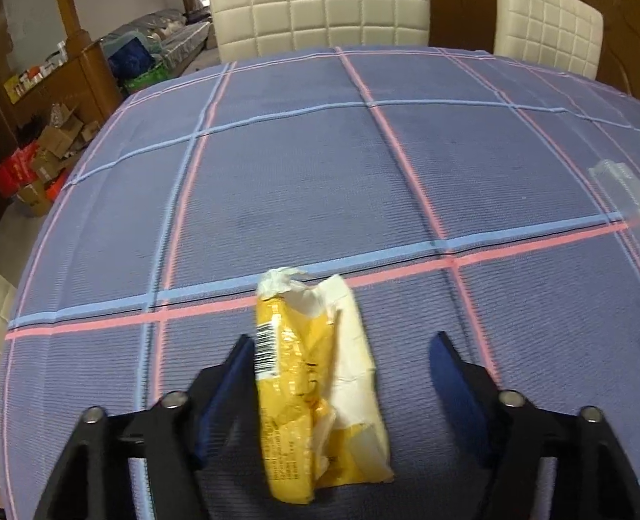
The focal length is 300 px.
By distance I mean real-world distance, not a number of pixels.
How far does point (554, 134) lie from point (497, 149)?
0.10 meters

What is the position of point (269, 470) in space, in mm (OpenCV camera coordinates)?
(-19, 71, 84)

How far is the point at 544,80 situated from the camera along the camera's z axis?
0.30 m

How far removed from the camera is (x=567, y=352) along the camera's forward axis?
10.5cm

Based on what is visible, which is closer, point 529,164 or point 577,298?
point 577,298

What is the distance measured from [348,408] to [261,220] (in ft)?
0.36

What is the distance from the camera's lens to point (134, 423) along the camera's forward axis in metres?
0.06

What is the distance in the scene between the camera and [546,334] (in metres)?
0.11

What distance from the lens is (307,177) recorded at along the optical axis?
18.4 centimetres

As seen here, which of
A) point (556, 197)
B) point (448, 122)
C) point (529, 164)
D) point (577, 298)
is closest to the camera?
point (577, 298)

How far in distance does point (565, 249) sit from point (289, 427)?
176mm

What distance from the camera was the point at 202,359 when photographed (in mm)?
123

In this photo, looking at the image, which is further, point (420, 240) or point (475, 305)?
point (420, 240)

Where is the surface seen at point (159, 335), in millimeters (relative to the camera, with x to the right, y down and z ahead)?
(-80, 36, 132)

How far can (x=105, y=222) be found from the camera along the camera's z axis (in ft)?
0.61

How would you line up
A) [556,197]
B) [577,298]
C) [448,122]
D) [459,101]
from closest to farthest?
[577,298], [556,197], [448,122], [459,101]

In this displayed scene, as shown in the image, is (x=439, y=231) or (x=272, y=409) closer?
(x=272, y=409)

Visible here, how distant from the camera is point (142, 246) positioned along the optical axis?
16.6 cm

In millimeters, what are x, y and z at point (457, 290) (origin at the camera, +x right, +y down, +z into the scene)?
(65, 14, 131)

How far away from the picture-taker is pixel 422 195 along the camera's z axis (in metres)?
0.17

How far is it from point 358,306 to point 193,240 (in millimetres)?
101

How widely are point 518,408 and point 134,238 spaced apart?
21.3cm

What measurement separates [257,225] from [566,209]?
0.673ft
